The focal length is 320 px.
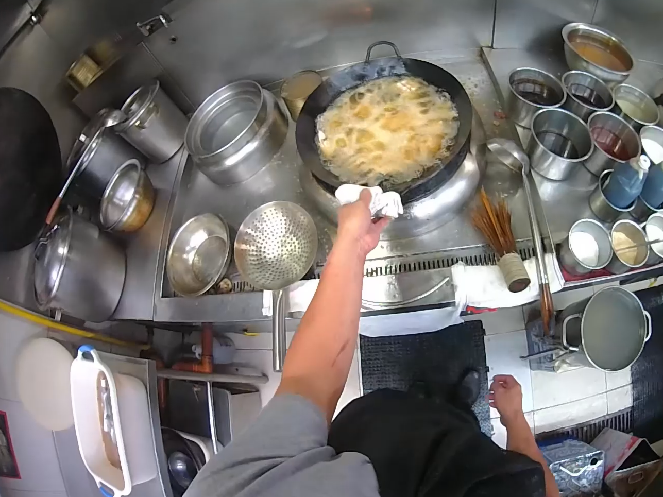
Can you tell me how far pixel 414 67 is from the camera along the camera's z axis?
774mm

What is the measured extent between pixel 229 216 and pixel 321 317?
2.317 ft

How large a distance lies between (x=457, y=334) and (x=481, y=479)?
1.17 m

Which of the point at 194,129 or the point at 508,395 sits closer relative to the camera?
the point at 508,395

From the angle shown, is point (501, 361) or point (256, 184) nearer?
point (256, 184)

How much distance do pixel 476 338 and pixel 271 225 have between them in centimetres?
104.2

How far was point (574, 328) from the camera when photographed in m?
0.70

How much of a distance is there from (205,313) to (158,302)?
0.25 m

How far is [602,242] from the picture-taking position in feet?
1.72

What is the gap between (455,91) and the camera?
2.320 ft

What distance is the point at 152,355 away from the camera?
5.193ft

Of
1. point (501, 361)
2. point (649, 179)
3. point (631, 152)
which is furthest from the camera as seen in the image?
point (501, 361)

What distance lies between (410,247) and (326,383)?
52.3 centimetres

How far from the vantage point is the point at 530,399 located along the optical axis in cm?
115.7

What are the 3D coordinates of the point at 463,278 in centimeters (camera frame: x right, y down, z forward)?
(28.9, 6.7, 65.2)

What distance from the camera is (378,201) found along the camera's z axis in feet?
1.90

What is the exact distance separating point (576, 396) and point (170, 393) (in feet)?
6.78

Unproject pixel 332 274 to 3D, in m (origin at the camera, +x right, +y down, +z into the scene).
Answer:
(0.001, 0.038, 0.467)

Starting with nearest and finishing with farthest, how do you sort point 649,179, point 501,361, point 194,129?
point 649,179 < point 194,129 < point 501,361

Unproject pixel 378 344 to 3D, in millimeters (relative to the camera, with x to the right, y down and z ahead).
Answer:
(216, 467, 1477)

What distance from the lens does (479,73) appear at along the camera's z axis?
92.3 centimetres

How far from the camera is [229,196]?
1091 mm

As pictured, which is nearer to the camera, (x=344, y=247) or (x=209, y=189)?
(x=344, y=247)
